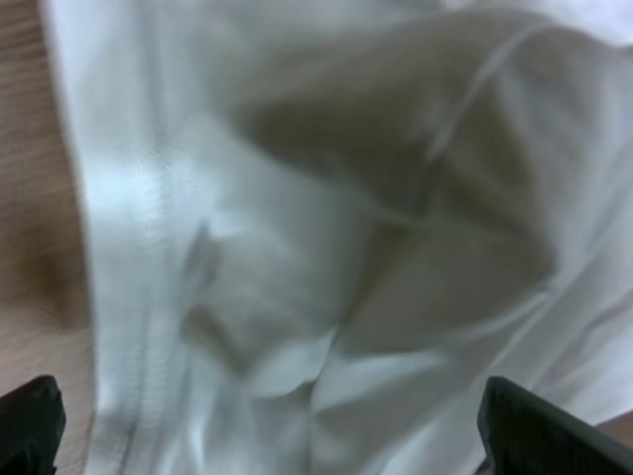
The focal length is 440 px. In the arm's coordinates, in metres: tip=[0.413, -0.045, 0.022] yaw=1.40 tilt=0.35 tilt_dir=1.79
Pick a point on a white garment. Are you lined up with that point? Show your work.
White garment: at (254, 318)
Spot straight below the gripper: (235, 326)
Error right in the image ≈ 0.005 m
Error up in the image ≈ 0.002 m
Image right, in the arm's axes = (cos(yaw), sin(yaw)) = (cos(1.40), sin(1.40)) = (0.170, 0.985)
Image up, in the arm's axes = (-sin(yaw), cos(yaw)) = (-0.985, 0.170)
Move = error right × image right + error up × image up = 0.005 × (0.170, 0.985) + 0.002 × (-0.985, 0.170) = (-0.001, 0.005) m
Goal = tip + move = (0.413, -0.045) + (-0.001, 0.005) = (0.412, -0.040) m
Distance to move = √((-0.001)² + 0.005²) = 0.005 m
Lined up (within 0.02 m)? 0.005 < 0.02, so yes
